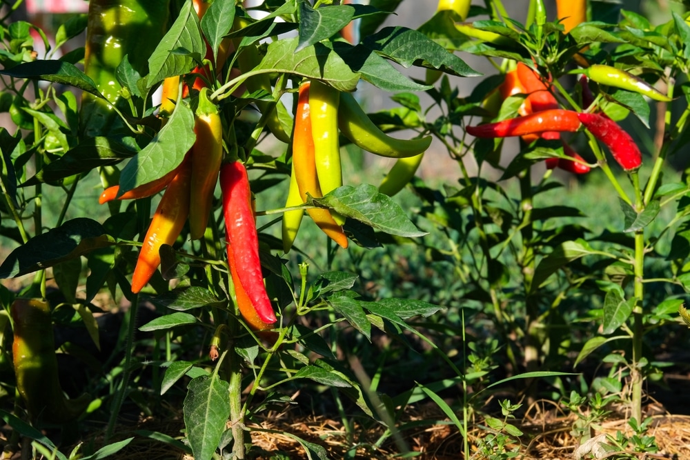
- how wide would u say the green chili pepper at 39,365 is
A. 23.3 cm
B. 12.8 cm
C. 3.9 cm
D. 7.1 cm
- C. 3.9 cm
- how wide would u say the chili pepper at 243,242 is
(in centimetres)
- 2.3 cm
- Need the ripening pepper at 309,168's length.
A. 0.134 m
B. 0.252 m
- A. 0.134 m
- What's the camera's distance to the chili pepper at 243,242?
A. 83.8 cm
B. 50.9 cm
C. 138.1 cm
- A. 83.8 cm
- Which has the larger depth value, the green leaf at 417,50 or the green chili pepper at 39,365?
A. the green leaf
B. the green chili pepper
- B. the green chili pepper
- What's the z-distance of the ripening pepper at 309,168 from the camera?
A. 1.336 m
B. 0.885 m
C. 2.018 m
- B. 0.885 m
